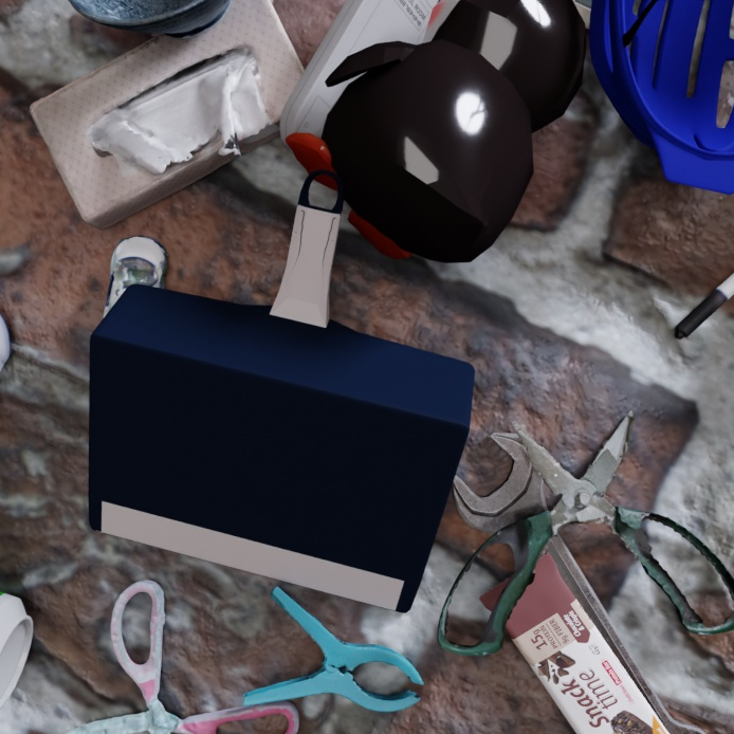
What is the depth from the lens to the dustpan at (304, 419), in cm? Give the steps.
Edges: (321, 171), (321, 592)
Physical size across the view: about 27.3 cm
Apparent size = 592 - 171 = 421 px
Focal length: about 970 px
Depth = focal length * physical size / apparent size = 970 * 27.3 / 421 = 62.9 cm
